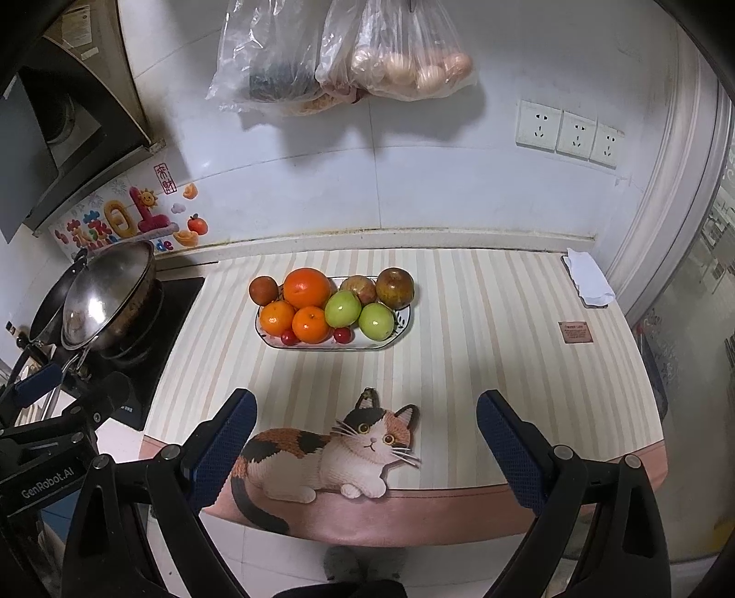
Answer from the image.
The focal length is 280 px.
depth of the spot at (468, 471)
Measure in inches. 12.8
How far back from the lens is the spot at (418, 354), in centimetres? 45.1
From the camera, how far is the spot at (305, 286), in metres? 0.469
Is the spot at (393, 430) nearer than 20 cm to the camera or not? No.
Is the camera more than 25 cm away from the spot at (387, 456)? Yes.
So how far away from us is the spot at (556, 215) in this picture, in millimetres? 508
